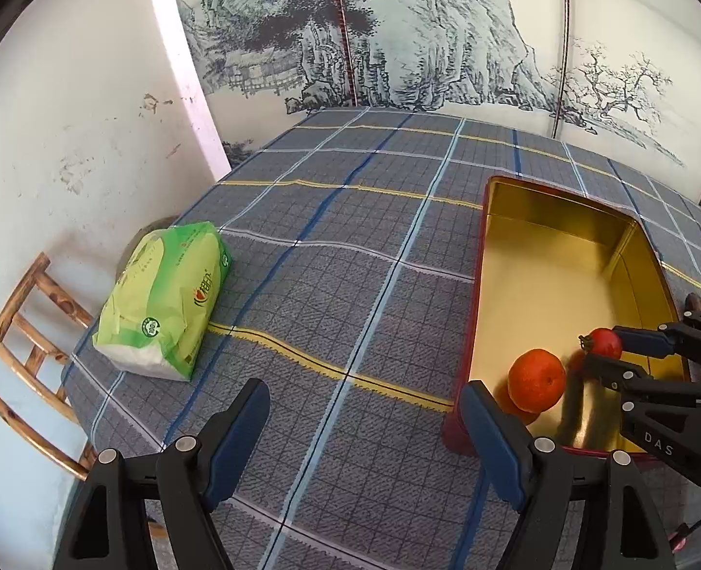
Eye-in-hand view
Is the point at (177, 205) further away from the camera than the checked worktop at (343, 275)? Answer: yep
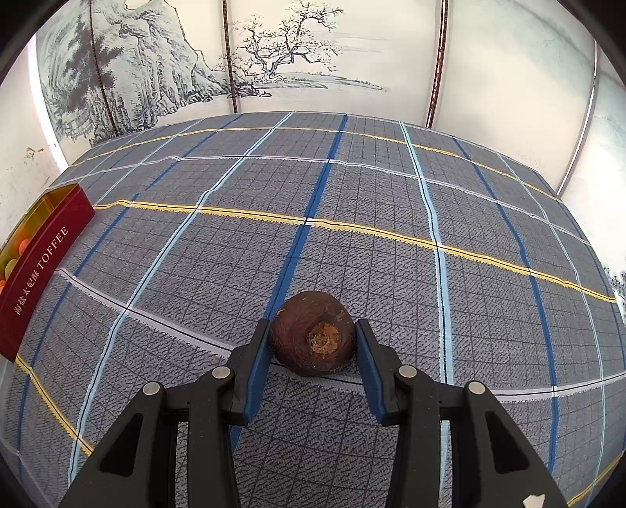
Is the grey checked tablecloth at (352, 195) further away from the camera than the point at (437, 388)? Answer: yep
